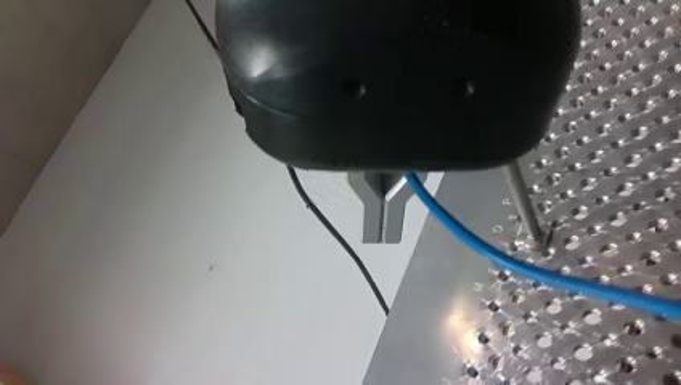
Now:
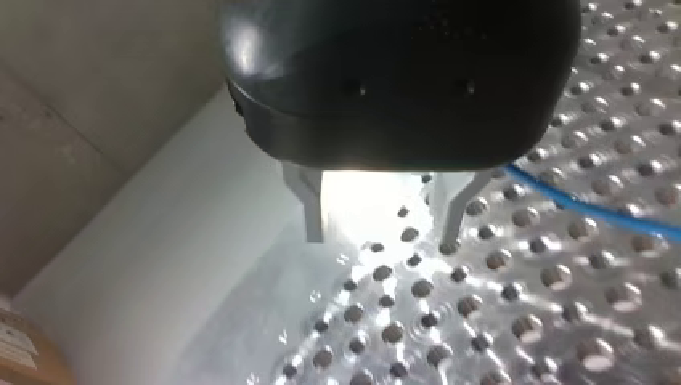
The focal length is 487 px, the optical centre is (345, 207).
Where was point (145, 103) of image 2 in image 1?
[39, 86]
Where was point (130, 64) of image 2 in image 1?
[13, 46]
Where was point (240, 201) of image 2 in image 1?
[176, 188]
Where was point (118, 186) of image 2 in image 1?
[29, 181]
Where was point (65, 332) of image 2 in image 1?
[20, 349]
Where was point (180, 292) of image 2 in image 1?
[137, 293]
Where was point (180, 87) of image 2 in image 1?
[74, 61]
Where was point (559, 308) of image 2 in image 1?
out of view
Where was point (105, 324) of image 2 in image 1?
[62, 336]
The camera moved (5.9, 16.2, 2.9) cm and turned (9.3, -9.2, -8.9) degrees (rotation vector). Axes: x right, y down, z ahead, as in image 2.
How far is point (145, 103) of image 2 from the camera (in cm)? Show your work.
Same point in image 1: (39, 86)
Lens distortion: small
Without the rotation = (39, 86) rotated by (-9.3, 9.2, 8.9) degrees = (160, 138)
Shift in y = 138 − 103 = 35 px
Pixels from centre = 138 − 207 = -69 px
Depth = (focal length × move down − pixels from centre × move ahead) ÷ shift = (487 × 16.2 − (-69) × 2.9) ÷ 35 = (7889.4 − (-200.1)) ÷ 35 = 8089.5 ÷ 35 = 231.1 cm
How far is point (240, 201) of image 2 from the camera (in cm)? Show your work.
Same point in image 1: (176, 188)
Lens distortion: small
Without the rotation = (176, 188) rotated by (-9.3, 9.2, 8.9) degrees = (258, 247)
Shift in y = 247 − 201 = 46 px
Pixels from centre = 247 − 207 = 40 px
Depth = (focal length × move down − pixels from centre × move ahead) ÷ shift = (487 × 16.2 − 40 × 2.9) ÷ 46 = (7889.4 − 116) ÷ 46 = 7773.4 ÷ 46 = 169.0 cm
